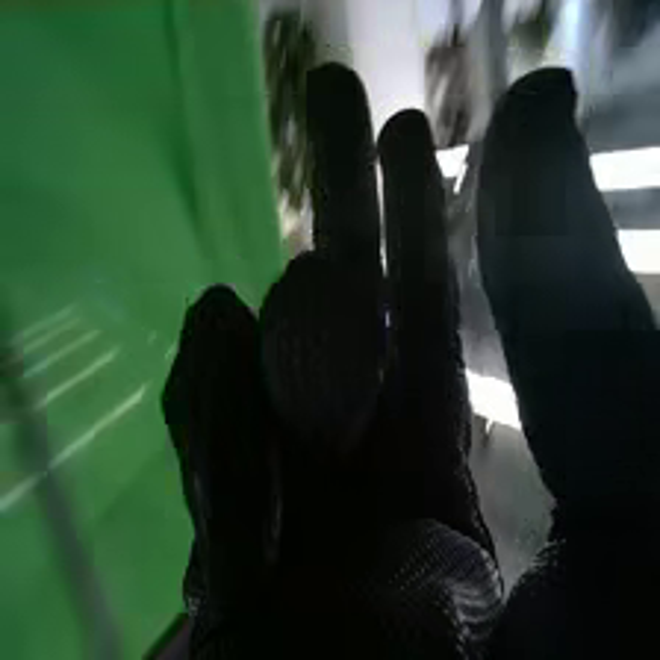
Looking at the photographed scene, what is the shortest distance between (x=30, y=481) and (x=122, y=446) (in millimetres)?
235

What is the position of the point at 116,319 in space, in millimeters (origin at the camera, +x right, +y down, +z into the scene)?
(-717, -15, 1094)

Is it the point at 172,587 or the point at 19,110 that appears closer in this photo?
the point at 19,110

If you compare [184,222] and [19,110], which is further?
[184,222]

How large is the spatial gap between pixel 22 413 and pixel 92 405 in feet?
0.546

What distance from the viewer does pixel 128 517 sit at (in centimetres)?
116.9

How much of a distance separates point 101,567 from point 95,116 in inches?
32.81

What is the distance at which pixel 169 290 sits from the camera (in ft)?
3.926

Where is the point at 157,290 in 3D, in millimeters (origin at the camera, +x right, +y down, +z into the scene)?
(-619, -74, 1169)

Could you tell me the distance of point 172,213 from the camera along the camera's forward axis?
1.186 m

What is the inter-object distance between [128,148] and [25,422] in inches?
21.50

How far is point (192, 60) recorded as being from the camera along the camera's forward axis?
1.189 meters

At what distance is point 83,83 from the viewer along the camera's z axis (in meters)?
0.985

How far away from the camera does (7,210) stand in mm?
882

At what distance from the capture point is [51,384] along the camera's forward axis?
98.9cm

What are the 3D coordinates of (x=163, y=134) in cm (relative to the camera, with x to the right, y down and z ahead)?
(-59.2, -38.1, 115.5)

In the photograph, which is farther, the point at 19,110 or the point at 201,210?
the point at 201,210

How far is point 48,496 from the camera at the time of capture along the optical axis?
3.301 feet

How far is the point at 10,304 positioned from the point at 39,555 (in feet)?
1.414

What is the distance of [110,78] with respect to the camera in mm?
1036

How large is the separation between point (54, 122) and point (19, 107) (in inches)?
2.80
